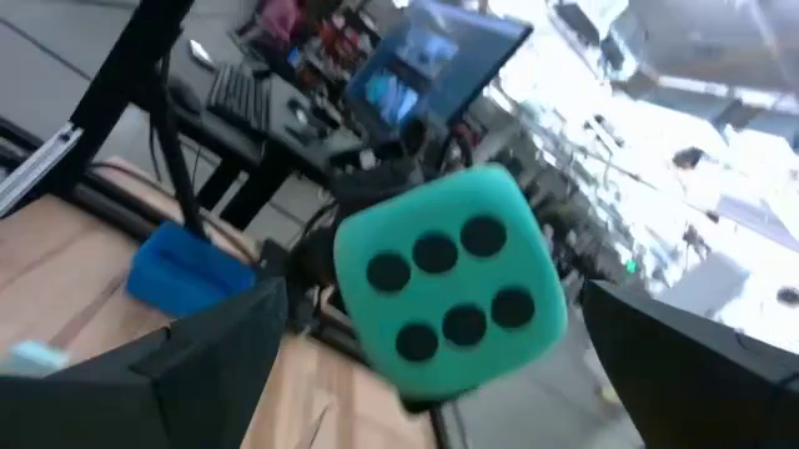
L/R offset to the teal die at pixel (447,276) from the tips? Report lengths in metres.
Right: 0.008m.
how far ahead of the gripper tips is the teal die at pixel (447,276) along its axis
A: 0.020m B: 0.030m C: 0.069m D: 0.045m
D
